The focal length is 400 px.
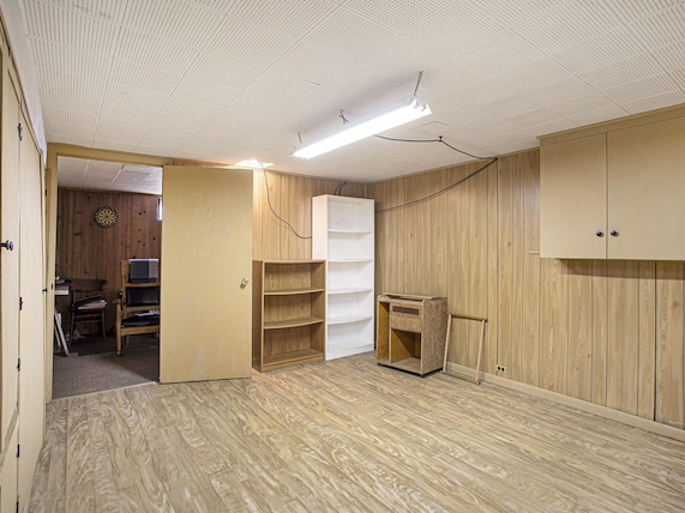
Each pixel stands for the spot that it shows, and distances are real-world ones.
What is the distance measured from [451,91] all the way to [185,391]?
11.7 ft

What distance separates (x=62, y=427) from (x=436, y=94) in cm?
371

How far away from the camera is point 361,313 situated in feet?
18.5

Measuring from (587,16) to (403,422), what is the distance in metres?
2.91

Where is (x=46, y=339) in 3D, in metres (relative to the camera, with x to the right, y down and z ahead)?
(-2.72, 0.77, 3.78)

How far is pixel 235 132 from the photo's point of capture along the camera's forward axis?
3430 millimetres

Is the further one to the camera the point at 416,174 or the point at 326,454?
the point at 416,174

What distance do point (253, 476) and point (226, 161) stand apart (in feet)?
10.7

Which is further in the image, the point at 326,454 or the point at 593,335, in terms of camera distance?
the point at 593,335

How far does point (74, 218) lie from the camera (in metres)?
6.75

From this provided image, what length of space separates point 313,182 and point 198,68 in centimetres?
317

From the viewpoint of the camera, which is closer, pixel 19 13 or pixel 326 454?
pixel 19 13

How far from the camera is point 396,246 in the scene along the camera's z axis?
5.46 meters

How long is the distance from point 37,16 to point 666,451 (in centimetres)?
444

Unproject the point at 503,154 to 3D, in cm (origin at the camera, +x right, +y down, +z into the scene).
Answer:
(165, -105, 403)

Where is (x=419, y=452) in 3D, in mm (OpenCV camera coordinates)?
(535, 1361, 2747)

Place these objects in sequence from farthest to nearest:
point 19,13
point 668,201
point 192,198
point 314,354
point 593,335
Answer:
point 314,354 → point 192,198 → point 593,335 → point 668,201 → point 19,13

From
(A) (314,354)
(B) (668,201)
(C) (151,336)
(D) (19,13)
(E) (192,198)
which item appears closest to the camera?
(D) (19,13)

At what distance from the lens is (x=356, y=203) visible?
5.51 metres

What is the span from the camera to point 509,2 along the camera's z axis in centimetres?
162

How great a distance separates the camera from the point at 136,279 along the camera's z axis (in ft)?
18.8

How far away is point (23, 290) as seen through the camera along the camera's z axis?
2061mm

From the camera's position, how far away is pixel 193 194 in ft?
13.9
